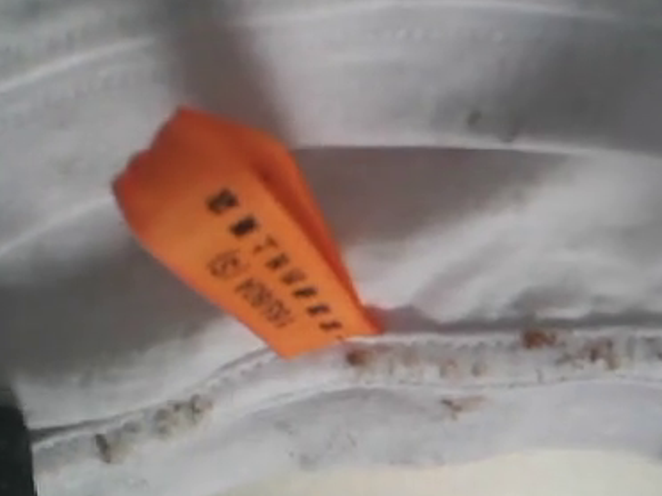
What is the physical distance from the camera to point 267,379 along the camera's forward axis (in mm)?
126

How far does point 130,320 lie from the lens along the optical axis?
11.6cm

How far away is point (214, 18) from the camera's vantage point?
0.098 metres

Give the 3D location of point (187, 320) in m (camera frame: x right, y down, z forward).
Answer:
(-0.019, 0.010, 0.117)

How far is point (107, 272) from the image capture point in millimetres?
116

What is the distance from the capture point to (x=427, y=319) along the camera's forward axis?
121 mm

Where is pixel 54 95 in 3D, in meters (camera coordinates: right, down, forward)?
(-0.031, -0.017, 0.100)

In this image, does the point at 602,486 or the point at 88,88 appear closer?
the point at 88,88

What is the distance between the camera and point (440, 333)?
0.403 ft

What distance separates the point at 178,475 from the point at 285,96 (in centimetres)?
6.3

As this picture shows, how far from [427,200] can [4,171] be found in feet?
0.165

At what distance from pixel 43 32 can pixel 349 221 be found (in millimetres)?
41

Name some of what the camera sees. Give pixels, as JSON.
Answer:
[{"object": "orange neck tag", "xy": [250, 255]}]

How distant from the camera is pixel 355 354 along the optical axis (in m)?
0.123

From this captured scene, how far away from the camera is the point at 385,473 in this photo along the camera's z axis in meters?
0.146

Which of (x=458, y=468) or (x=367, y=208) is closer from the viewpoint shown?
(x=367, y=208)

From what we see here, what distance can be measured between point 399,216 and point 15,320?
5.1 cm
